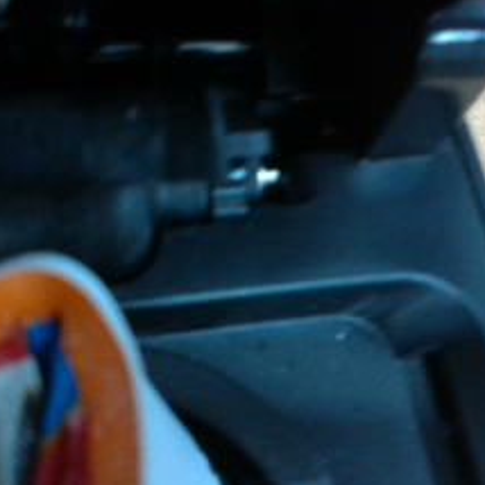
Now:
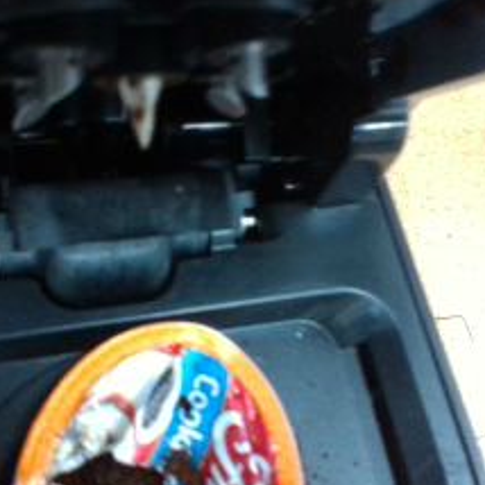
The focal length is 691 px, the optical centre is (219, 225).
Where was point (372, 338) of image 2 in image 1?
[449, 347]
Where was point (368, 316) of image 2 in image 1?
[442, 315]
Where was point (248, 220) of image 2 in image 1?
[267, 175]
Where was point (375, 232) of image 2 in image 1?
[456, 193]
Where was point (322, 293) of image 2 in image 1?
[376, 280]
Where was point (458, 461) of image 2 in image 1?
out of view
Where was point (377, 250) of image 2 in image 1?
[459, 219]
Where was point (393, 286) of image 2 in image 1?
[481, 272]
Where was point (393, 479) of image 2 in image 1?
out of view
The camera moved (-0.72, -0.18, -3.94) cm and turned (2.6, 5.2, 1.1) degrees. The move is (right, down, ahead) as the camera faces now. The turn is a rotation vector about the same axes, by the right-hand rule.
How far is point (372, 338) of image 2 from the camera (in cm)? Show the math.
In image 1: (449, 347)
Lens distortion: small
Corrected for the turn = (449, 347) rotated by (-2.6, -5.2, -1.1) degrees = (385, 372)
Disparity in y = 372 - 338 = 34 px
Pixels from centre = 372 - 225 = 147 px
Depth = (focal length × move down - pixels from centre × move ahead) / disparity = (691 × (-0.18) - 147 × (-3.94)) / 34 = (-124.38 - (-579.18)) / 34 = 454.8 / 34 = 13.4 cm
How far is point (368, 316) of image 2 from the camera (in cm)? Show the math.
In image 1: (442, 315)
Lens distortion: small
Corrected for the turn = (442, 315) rotated by (-2.6, -5.2, -1.1) degrees = (378, 341)
Disparity in y = 341 - 316 = 25 px
Pixels from centre = 341 - 225 = 116 px
Depth = (focal length × move down - pixels from centre × move ahead) / disparity = (691 × (-0.18) - 116 × (-3.94)) / 25 = (-124.38 - (-457.04)) / 25 = 332.66 / 25 = 13.3 cm
